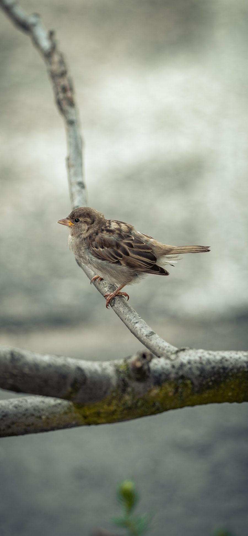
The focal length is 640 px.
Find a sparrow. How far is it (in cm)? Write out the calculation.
Location: (118, 249)
Endpoints: (57, 222), (209, 250)
Apparent span = sqrt((209 - 57)^2 + (250 - 222)^2) = 155 px
Physical span ≈ 13.5 cm
Distance = focal length * physical span / apparent span = 640 * 13.5 / 155 = 55.7 cm
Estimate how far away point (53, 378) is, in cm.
32.3
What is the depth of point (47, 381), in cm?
32.2
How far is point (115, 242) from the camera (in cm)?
55.6
